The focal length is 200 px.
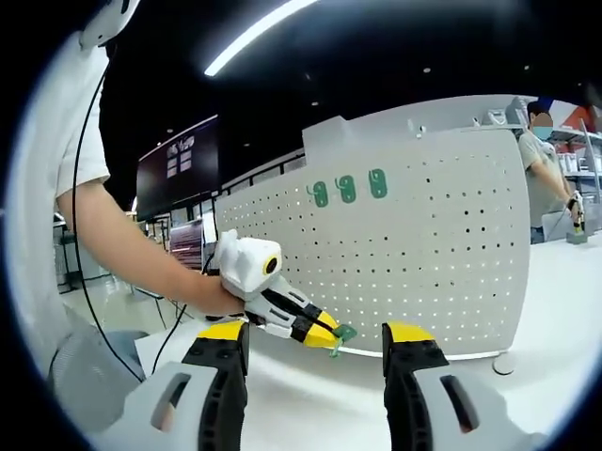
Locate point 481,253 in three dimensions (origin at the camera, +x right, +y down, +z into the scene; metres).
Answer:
(0.242, 0.032, 0.208)

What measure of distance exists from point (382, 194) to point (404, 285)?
0.481ft

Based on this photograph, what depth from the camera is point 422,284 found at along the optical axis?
10.37 inches

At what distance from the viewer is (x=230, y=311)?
237mm

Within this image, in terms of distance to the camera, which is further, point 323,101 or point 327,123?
point 327,123

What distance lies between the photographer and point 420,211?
0.26m

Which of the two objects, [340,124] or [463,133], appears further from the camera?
[340,124]

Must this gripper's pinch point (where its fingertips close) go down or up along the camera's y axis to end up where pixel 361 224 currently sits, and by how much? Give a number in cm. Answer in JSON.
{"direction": "up", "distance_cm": 6.6}

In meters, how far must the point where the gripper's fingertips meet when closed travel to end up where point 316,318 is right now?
0.12

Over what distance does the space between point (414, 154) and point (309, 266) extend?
0.879 feet

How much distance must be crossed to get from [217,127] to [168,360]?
80.7cm

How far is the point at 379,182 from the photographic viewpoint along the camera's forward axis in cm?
28.5

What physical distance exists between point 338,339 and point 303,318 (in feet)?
0.17

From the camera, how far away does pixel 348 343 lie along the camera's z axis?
347 millimetres

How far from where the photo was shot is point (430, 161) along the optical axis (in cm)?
23.7

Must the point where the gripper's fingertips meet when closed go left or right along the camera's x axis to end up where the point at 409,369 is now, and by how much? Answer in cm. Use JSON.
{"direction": "right", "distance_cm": 2.4}

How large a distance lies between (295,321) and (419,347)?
18.3cm

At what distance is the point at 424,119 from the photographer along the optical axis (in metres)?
2.14

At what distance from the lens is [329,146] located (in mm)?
2862

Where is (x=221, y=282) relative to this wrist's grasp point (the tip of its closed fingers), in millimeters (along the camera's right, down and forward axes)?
(-128, 12, 106)

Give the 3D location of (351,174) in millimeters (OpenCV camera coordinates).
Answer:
(63, -91, 308)

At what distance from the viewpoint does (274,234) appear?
418 mm

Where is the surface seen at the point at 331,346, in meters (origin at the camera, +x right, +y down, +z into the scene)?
(0.024, 0.144, 0.218)

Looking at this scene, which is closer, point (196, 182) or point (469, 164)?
point (469, 164)

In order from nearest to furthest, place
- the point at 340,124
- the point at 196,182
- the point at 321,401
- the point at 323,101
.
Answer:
1. the point at 321,401
2. the point at 196,182
3. the point at 323,101
4. the point at 340,124

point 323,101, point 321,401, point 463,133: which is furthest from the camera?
point 323,101

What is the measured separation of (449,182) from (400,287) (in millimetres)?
176
